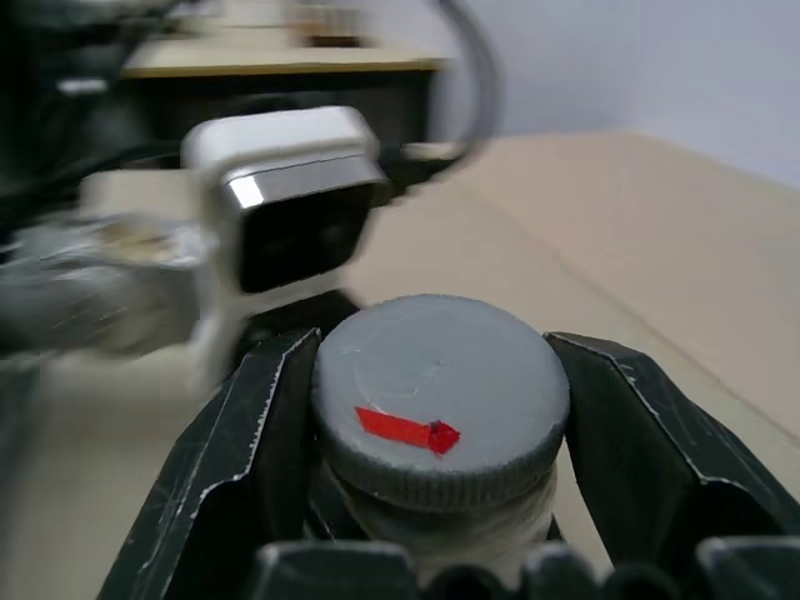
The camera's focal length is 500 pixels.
Q: With the gripper opened to 2.2 cm, will the ribbed grey lid fit between the fingers? Return a boolean.
A: false
